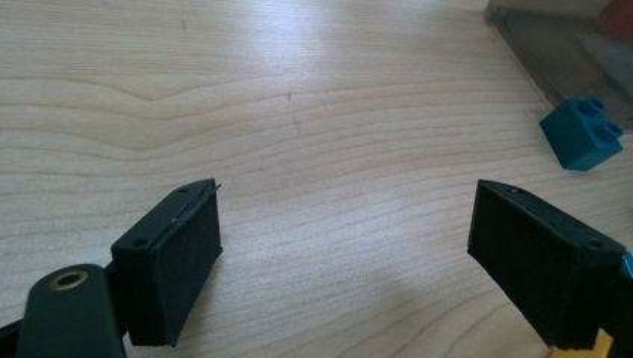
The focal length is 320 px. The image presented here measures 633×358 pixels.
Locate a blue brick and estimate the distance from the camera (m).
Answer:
(582, 133), 0.154 m

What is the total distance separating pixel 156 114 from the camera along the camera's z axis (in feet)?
0.415

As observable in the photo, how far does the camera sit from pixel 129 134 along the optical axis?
0.119 metres

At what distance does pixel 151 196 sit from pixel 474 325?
0.388 ft

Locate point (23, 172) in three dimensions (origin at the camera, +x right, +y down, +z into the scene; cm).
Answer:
(-9.4, -0.2, 10.4)

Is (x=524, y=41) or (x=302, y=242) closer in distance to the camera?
(x=302, y=242)

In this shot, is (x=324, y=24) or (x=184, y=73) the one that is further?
(x=324, y=24)

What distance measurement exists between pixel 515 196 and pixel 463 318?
0.057 metres

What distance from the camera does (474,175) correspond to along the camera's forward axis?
147 millimetres

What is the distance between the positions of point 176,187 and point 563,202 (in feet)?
0.555

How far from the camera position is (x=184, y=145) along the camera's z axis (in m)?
0.122

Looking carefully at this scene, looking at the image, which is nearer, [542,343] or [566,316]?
[566,316]

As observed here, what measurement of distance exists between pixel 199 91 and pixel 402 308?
0.381 feet

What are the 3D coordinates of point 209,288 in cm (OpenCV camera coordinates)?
(-3.2, 3.4, 9.8)

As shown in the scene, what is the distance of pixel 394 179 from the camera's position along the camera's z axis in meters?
0.135

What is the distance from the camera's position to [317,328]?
0.099 meters

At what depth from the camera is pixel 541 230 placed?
0.208 ft

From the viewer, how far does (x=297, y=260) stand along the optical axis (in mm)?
108
